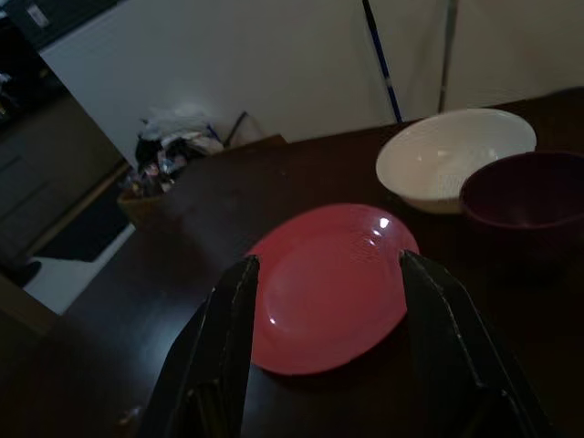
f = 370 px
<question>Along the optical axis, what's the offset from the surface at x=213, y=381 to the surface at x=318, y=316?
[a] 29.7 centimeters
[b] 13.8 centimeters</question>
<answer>a</answer>
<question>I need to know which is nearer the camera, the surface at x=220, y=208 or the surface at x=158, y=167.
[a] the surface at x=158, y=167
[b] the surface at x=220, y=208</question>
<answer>b</answer>
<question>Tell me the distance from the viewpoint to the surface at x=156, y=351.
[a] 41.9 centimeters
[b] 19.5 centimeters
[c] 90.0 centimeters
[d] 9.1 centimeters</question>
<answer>a</answer>
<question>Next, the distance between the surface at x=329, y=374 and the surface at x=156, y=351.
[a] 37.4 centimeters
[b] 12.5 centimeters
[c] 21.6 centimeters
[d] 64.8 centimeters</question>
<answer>c</answer>
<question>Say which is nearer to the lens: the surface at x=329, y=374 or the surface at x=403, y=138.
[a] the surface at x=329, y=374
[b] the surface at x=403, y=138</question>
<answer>a</answer>
